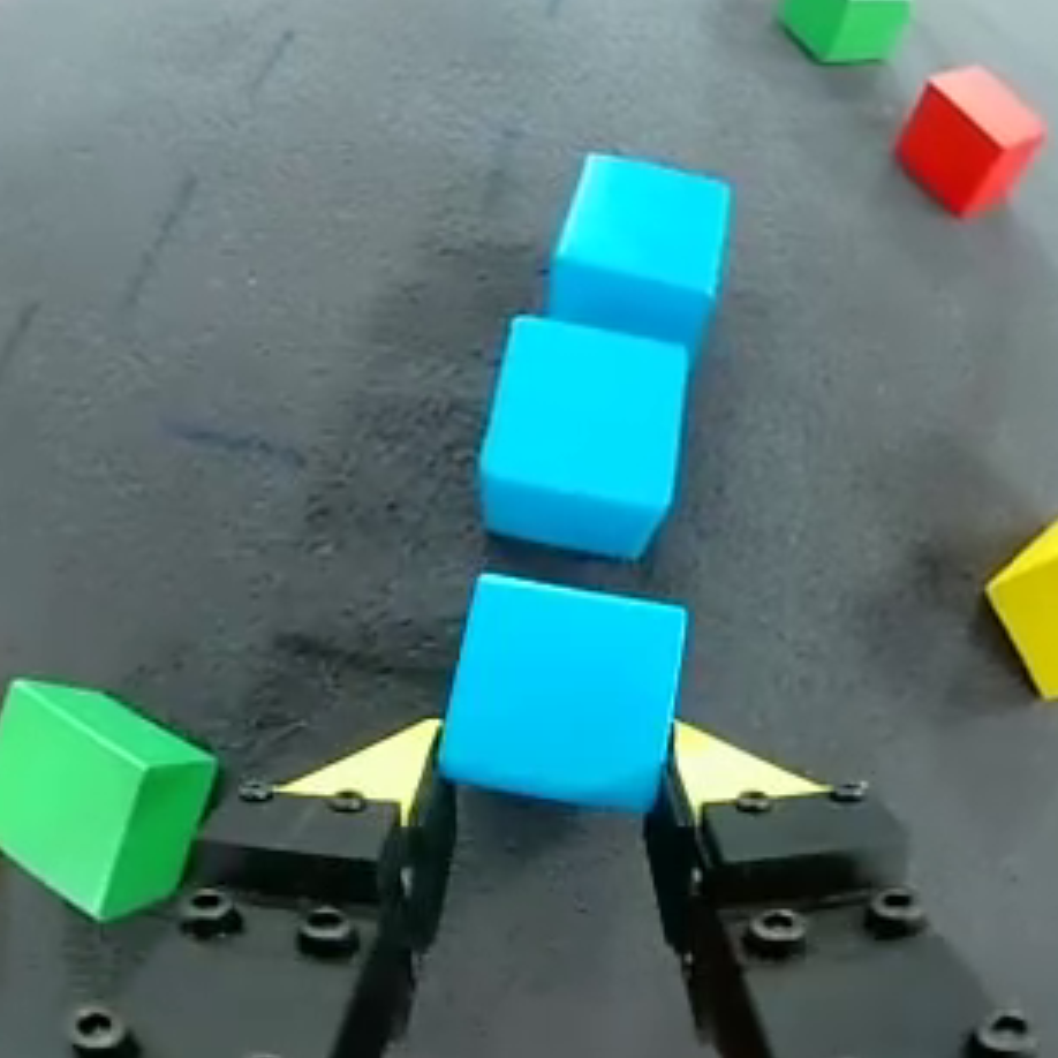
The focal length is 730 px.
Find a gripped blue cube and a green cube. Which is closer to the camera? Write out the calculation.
Gripped blue cube: at (565, 679), depth ≈ 9.3 cm
Green cube: at (848, 8), depth ≈ 18.3 cm
Comparison: 9.3 < 18.3
Closer: gripped blue cube
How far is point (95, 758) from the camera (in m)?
0.090
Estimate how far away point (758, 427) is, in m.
0.151
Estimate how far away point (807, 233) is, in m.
0.174
